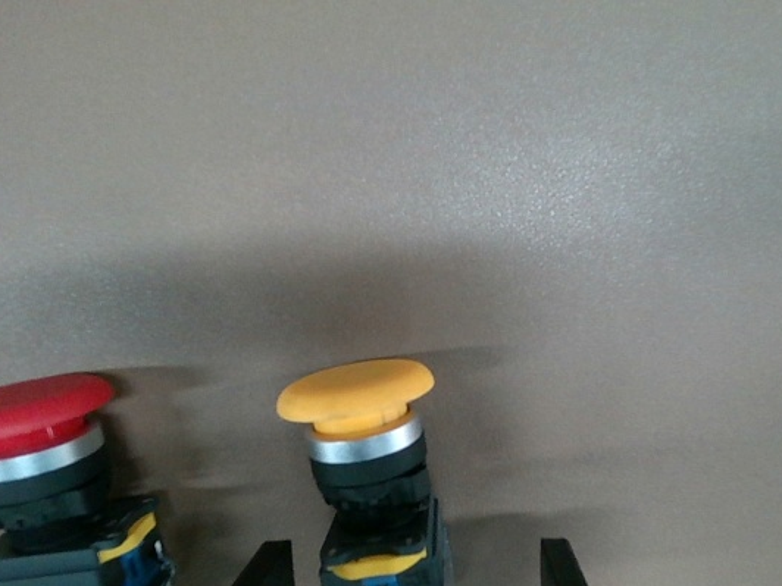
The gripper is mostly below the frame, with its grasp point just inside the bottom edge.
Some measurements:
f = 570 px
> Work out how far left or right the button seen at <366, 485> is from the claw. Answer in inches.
About 0.4 inches to the left, I think.
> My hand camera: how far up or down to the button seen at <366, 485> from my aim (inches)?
Move 1.1 inches up.
